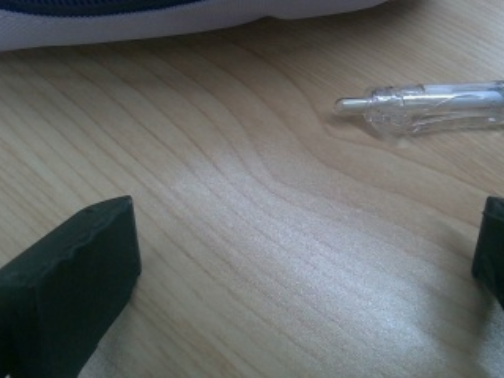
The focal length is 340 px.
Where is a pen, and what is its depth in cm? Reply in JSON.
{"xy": [408, 109], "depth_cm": 11.1}
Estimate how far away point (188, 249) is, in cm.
9.8
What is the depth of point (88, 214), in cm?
7.4
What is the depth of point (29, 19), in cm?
8.9
